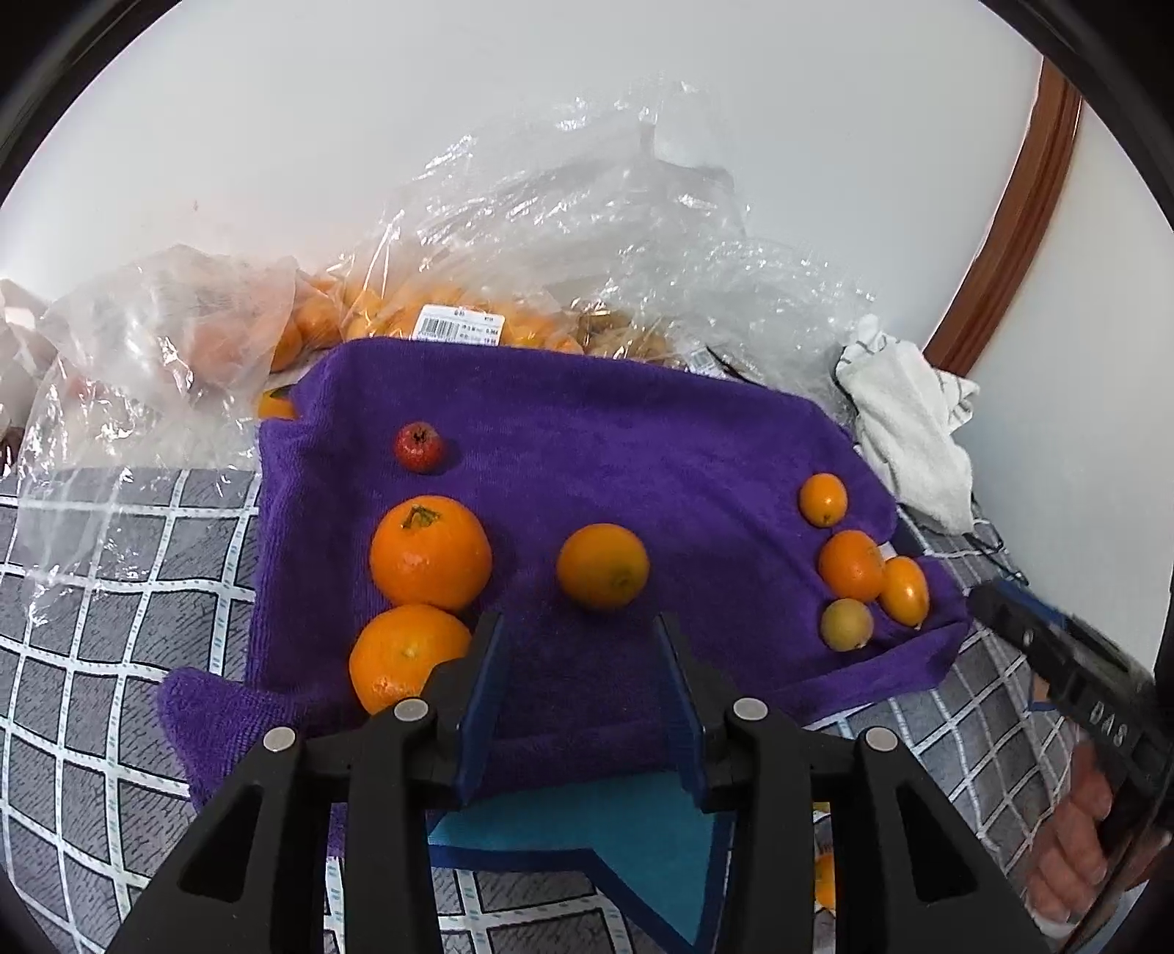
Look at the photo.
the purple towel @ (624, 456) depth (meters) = 0.252
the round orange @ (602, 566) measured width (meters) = 0.035
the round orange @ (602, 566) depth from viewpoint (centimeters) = 16.3
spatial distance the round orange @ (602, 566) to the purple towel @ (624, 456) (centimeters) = 10.3
